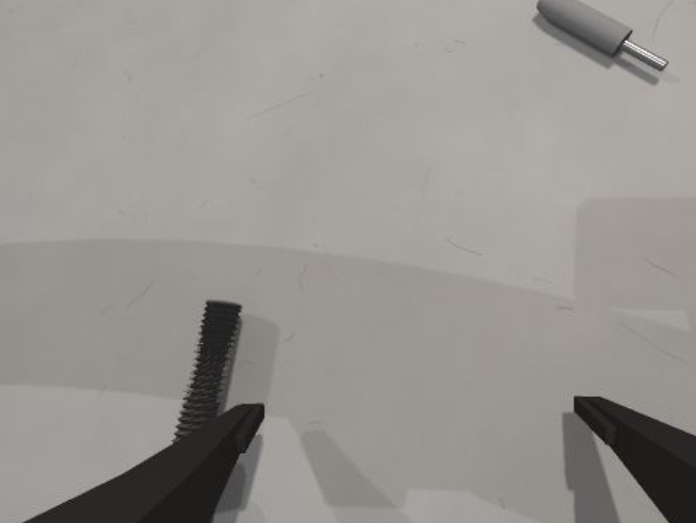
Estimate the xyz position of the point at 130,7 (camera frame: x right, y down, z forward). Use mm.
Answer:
(-106, -125, 205)

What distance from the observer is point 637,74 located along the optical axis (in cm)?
15.0

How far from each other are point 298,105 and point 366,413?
0.399 ft

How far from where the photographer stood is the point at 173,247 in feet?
0.528

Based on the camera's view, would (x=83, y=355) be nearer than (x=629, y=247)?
No

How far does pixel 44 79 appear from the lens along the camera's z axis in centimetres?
19.9

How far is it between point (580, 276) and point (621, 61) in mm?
92

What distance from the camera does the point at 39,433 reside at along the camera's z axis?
0.148m

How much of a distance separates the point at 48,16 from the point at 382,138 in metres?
0.186

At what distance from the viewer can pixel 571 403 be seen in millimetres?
122

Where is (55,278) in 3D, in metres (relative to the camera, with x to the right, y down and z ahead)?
(-0.109, 0.006, 0.165)

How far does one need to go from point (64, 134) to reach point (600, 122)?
0.221 m

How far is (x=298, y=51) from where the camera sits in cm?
18.0

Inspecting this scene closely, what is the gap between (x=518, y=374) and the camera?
5.01 inches

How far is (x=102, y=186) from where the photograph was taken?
175mm
